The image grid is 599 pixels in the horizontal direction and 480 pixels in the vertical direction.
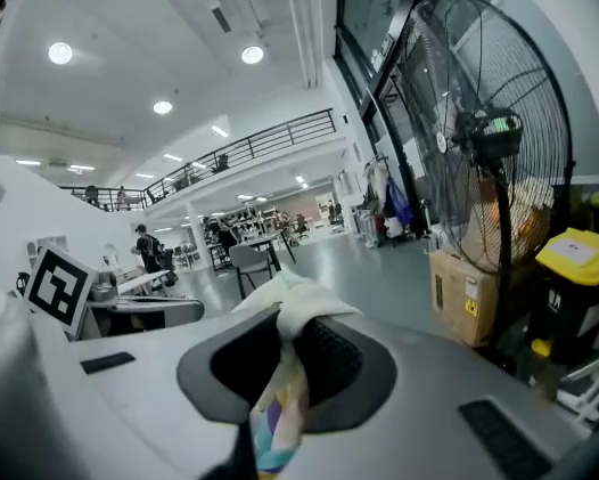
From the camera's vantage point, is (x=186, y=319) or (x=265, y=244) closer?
(x=186, y=319)

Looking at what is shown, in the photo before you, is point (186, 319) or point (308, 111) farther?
point (308, 111)

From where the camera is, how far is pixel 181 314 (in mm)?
157

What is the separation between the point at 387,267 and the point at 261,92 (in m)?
5.444

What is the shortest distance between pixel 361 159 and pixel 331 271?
8.532 feet

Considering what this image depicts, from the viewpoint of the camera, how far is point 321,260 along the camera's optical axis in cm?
315.7

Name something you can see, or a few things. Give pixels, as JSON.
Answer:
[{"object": "cloth", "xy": [284, 314]}]

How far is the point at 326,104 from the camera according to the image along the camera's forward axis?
402.0cm

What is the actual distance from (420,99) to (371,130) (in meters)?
1.867

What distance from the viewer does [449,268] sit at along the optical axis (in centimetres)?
80.0

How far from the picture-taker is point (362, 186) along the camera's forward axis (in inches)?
159.45

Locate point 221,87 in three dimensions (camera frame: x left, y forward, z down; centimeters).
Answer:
(211.8, 331.8, -406.1)

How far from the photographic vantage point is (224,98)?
3.691 metres

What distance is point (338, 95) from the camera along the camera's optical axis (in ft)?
9.971

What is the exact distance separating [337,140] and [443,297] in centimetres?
449.8

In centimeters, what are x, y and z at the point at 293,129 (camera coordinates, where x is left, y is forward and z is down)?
(17.0, 432.5, -315.7)

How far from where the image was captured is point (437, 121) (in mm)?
1263

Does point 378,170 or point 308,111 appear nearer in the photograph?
point 378,170
